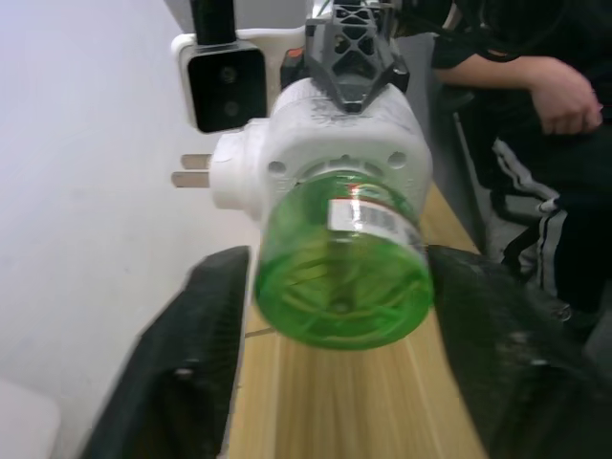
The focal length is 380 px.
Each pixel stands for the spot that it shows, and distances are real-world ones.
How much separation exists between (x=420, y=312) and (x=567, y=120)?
2.625 feet

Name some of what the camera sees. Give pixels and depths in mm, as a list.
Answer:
- green liquid bottle (344, 277): 85 mm
- seated person (535, 106): 743 mm

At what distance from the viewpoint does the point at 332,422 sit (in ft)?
1.050

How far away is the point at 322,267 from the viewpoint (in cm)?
8.6

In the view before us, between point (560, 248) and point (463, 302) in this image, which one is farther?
point (560, 248)

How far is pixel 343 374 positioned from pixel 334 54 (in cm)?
29.9

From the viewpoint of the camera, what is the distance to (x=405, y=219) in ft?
0.312

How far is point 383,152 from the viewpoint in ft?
0.349

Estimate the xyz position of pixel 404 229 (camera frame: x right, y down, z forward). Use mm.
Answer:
(24, 0, 92)

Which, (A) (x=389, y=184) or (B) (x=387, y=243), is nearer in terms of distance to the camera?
(B) (x=387, y=243)

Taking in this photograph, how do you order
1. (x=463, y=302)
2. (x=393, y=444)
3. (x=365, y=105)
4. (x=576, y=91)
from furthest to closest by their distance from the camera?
(x=576, y=91) → (x=393, y=444) → (x=365, y=105) → (x=463, y=302)

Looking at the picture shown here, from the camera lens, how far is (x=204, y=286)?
7.9cm

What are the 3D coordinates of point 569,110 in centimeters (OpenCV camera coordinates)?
(47.9, -21.6, 68.2)

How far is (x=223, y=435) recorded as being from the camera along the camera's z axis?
0.070 metres

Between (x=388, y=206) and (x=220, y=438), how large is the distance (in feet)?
0.207

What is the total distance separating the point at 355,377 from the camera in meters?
0.344

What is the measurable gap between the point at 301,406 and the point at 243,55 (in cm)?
29.7

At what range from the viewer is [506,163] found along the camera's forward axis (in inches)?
33.30
